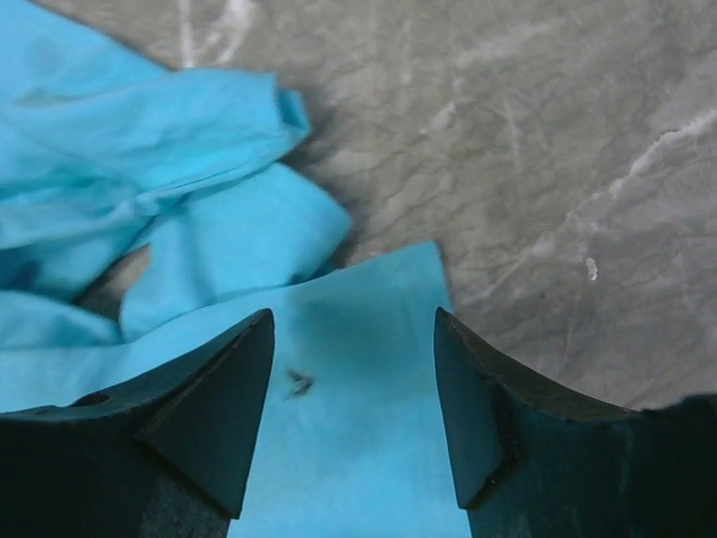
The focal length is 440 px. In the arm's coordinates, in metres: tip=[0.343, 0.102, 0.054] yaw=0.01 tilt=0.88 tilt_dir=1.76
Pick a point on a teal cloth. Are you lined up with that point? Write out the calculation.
Teal cloth: pixel (128, 154)
Where the gripper would land if lowered straight down: (370, 312)
Error right in the image: about -0.101 m
Error up in the image: about 0.065 m
Image right, in the arm's axes = (cos(yaw), sin(yaw)) = (cos(0.01), sin(0.01)) = (1.000, 0.010)
Image up, in the arm's axes = (-sin(yaw), cos(yaw)) = (-0.010, 1.000)
Move = error right * image right + error up * image up = -0.101 * (1.000, 0.010) + 0.065 * (-0.010, 1.000) = (-0.102, 0.064) m
Goal = tip + move = (0.343, 0.102) + (-0.102, 0.064) = (0.241, 0.166) m
Length of the move = sqrt((-0.102)^2 + 0.064^2) = 0.120 m
Lined up (within 0.02 m)? 0.120 >= 0.02, so no
